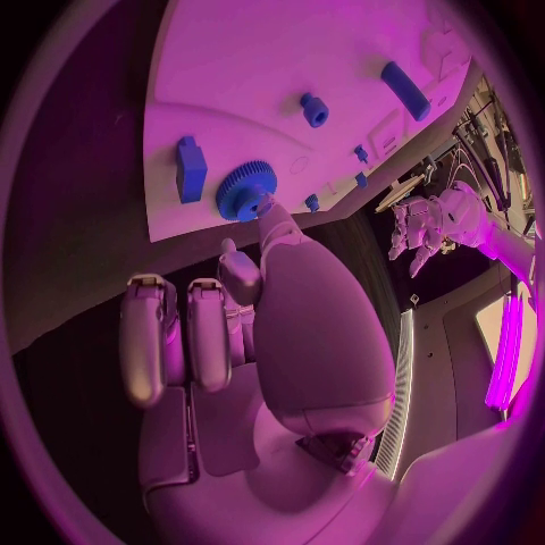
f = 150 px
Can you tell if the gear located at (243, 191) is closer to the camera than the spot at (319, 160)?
Yes
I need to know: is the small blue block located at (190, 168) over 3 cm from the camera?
Yes
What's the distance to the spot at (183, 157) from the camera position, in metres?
Roughly 0.063 m
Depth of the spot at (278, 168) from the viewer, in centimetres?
Roughly 13.9 cm
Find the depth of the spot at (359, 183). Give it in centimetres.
Roughly 25.1 cm
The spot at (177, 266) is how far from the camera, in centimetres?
Roughly 22.3 cm
